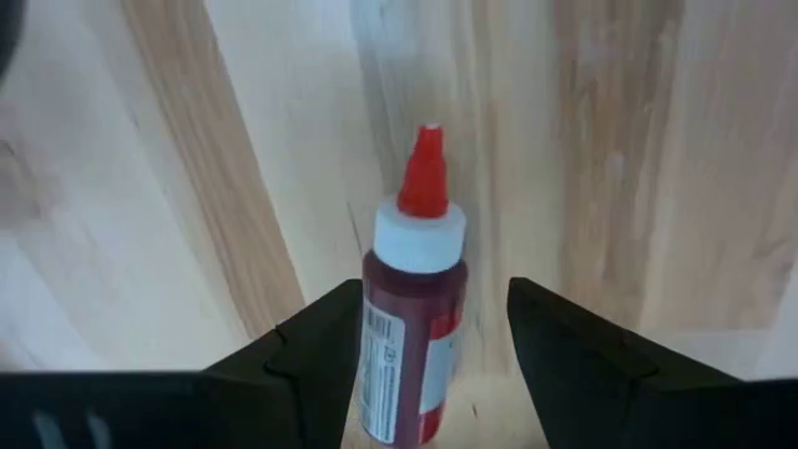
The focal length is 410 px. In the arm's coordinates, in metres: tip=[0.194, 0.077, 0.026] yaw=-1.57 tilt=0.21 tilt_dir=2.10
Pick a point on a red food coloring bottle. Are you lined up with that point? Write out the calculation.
Red food coloring bottle: at (414, 327)
Going straight down, the gripper lands at: (438, 298)
Gap right in the picture ≈ -0.006 m
Gap up in the picture ≈ -0.008 m
Picture right, in the arm's axes = (cos(yaw), sin(yaw)) = (cos(-1.57), sin(-1.57)) = (0.001, -1.000)
Picture up, in the arm's axes = (-sin(yaw), cos(yaw)) = (1.000, 0.001)
Move = gap right * picture right + gap up * picture up = -0.006 * (0.001, -1.000) + (-0.008) * (1.000, 0.001) = (-0.008, 0.006) m
New position = tip + move = (0.194, 0.077) + (-0.008, 0.006) = (0.186, 0.083) m
Distance to move = sqrt((-0.008)^2 + 0.006^2) = 0.010 m
Lined up (within 0.02 m)? 0.010 < 0.02, so yes
